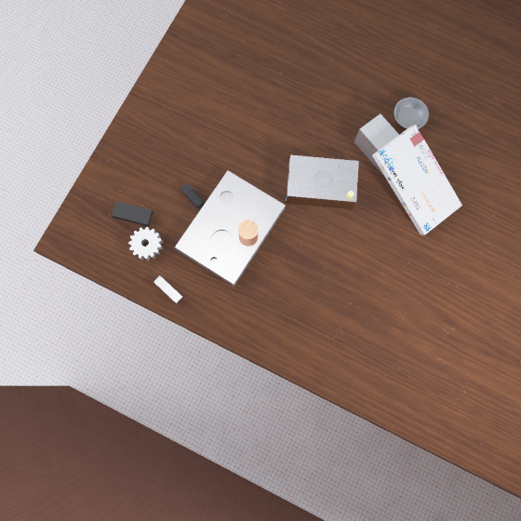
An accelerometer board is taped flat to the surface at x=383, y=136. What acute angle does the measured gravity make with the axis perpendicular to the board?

0 degrees.

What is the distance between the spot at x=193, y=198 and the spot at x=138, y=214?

107 millimeters.

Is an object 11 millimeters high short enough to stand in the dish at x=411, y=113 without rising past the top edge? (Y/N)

Y.

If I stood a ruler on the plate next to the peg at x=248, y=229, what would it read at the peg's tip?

52 millimeters.

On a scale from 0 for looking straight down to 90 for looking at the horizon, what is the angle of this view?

13 degrees.

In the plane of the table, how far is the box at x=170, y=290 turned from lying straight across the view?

43 degrees.

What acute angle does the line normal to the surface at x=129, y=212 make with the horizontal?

90 degrees.

